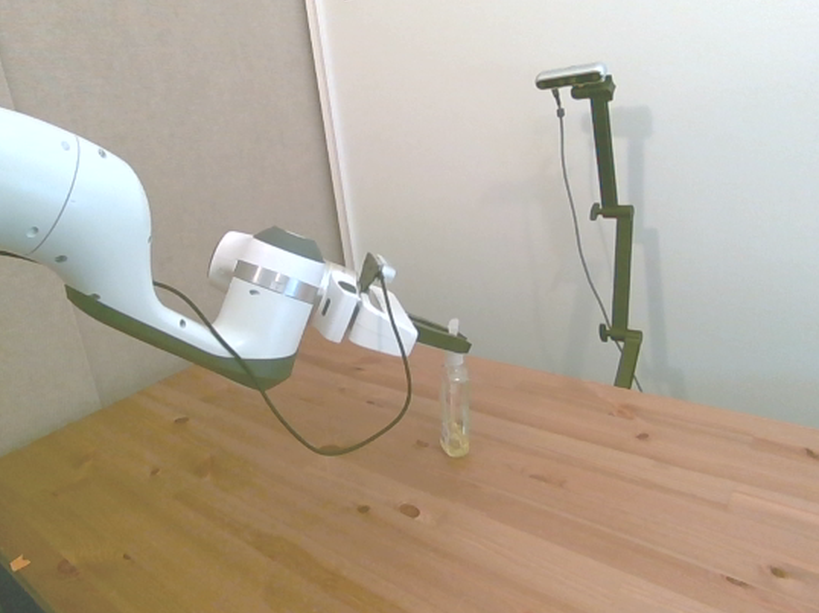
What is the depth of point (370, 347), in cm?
70.7
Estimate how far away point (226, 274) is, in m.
0.720
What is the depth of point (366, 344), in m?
0.707
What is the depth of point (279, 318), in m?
0.645
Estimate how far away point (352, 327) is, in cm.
71.4
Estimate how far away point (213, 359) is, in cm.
61.5
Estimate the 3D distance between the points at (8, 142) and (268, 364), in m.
0.320
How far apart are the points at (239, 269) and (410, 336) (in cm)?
21.0
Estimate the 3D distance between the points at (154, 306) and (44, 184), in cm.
14.9
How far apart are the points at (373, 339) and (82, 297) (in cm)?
31.4
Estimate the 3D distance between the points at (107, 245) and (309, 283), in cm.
22.2
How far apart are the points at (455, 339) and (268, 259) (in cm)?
29.2
